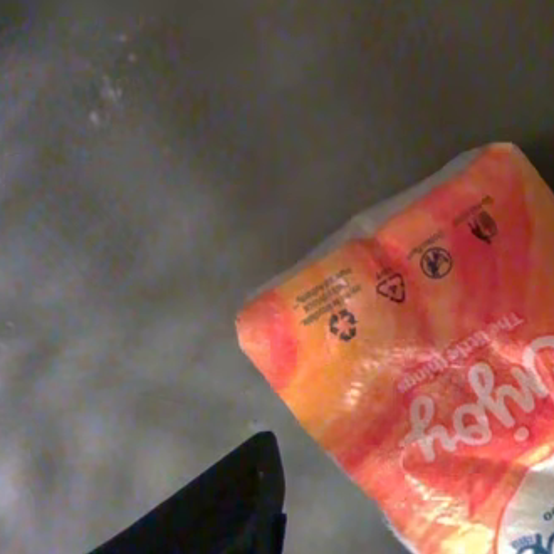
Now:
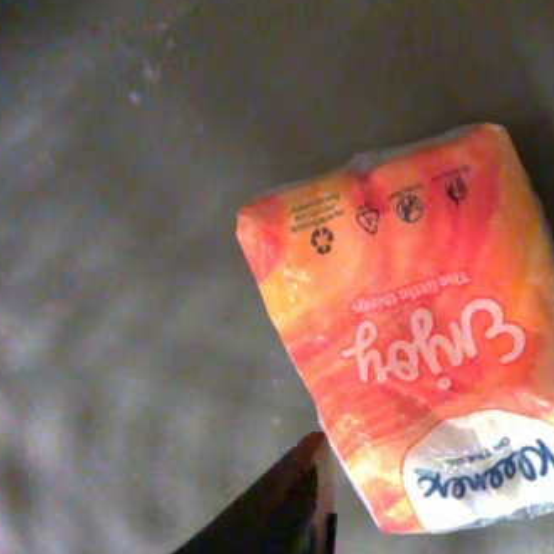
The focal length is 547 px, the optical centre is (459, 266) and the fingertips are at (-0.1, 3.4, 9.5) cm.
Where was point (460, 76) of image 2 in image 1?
[456, 93]
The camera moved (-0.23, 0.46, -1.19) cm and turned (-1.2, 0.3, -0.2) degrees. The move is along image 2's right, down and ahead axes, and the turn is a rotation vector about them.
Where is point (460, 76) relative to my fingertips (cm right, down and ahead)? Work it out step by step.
In image 1: (456, 93)
Lens distortion: small
With the camera's turn undone = (456, 93) rotated by (1.2, -0.3, 0.2) degrees = (454, 80)
Shift in x = 454 - 460 = -6 px, too small to triangulate
Depth: about 11.3 cm
Right of the camera = (x - centre x) * depth / focal length = (460 - 459) * 11.3 / 547 = 0.0 cm
Down from the camera = (y - centre y) * depth / focal length = (76 - 266) * 11.3 / 547 = -3.9 cm
From the fingertips = (right, down, depth) - fingertips = (0.0, -3.9, 11.3) - (-0.1, 3.4, 9.5) = (0.1, -7.3, 1.8) cm
Between the fingers? no
